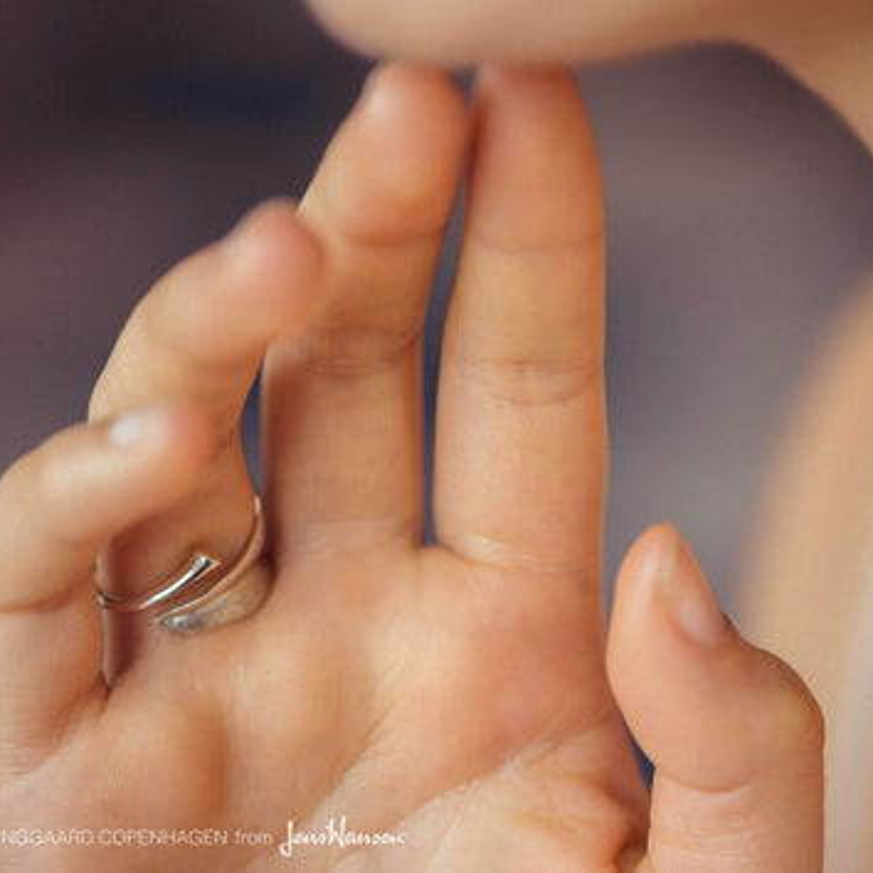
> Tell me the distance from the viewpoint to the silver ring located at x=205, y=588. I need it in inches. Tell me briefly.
The range from the camera to the silver ring located at x=205, y=588 is 7.8 inches.
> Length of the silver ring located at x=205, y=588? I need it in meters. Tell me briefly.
The longest visible dimension of the silver ring located at x=205, y=588 is 0.020 meters.
